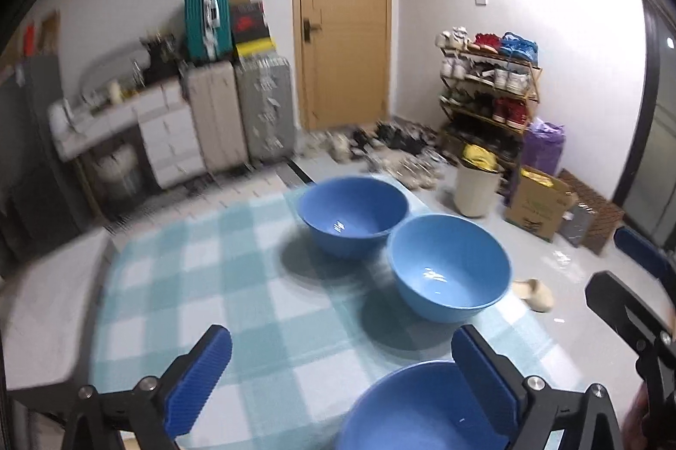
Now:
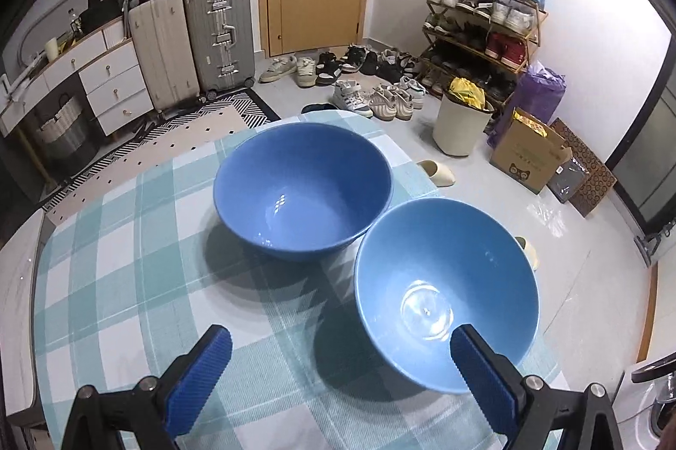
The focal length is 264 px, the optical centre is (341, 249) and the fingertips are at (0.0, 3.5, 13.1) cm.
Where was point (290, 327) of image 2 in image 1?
[343, 301]
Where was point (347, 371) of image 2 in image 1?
[383, 330]
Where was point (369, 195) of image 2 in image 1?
[395, 218]
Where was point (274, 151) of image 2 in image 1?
[324, 194]
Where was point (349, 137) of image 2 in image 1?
[378, 183]
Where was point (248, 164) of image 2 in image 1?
[308, 203]
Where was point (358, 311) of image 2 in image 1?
[394, 278]
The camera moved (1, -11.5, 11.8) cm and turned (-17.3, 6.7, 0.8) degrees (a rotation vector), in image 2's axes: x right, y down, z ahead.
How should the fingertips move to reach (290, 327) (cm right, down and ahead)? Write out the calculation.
In image 1: (343, 301)
Lens distortion: small
With the camera's turn undone = (343, 301) rotated by (17.3, -6.7, -0.8) degrees = (312, 221)
Disparity in y = 221 - 327 = -106 px
Pixels from centre = 221 - 249 = -28 px
Depth = (focal length * move down - pixels from centre * move ahead) / disparity = (264 * (-11.5) - (-28) * 11.8) / (-106) = (-3036 - (-330.4)) / (-106) = -2705.6 / (-106) = 25.5 cm
Right of the camera: about -5.2 cm
Down from the camera: about 7.9 cm
From the fingertips = (right, down, depth) - fingertips = (-5.2, 7.9, 25.5) - (0.0, 3.5, 13.1) = (-5.2, 4.4, 12.4) cm
Between the fingers? no
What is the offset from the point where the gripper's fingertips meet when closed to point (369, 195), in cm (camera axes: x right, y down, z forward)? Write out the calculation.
In image 1: (395, 218)
Lens distortion: small
With the camera's turn undone = (395, 218) rotated by (17.3, -6.7, -0.8) degrees = (365, 132)
Disparity in y = 132 - 195 = -63 px
Pixels from centre = 132 - 249 = -117 px
Depth = (focal length * move down - pixels from centre * move ahead) / disparity = (264 * (-11.5) - (-117) * 11.8) / (-63) = (-3036 - (-1380.6)) / (-63) = -1655.4 / (-63) = 26.3 cm
Right of the camera: about 2.9 cm
Down from the camera: about -5.5 cm
From the fingertips = (right, down, depth) - fingertips = (2.9, -5.5, 26.3) - (0.0, 3.5, 13.1) = (2.9, -9.0, 13.2) cm
Between the fingers? no
